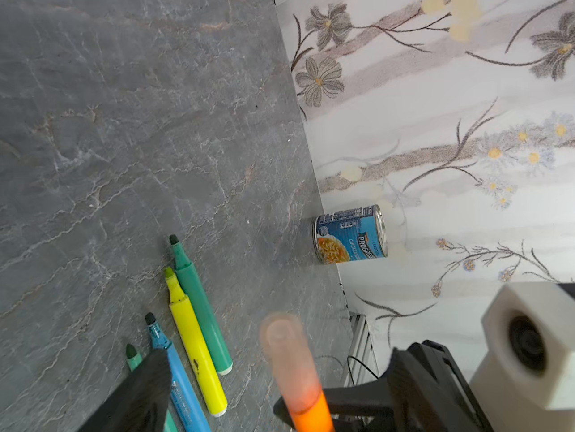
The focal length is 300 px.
If you want to line up with the soup can, is it a left or a right move? Answer in a sentence.
=> For the soup can, it's right.
How far does the TCP still need to travel forward to reach the level of the cap in cm? Tell me briefly.
=> Estimated 0.7cm.
How far past the fingertips, in the pointing direction, is the soup can in cm? Answer in a sentence.
=> It's 34.6cm.
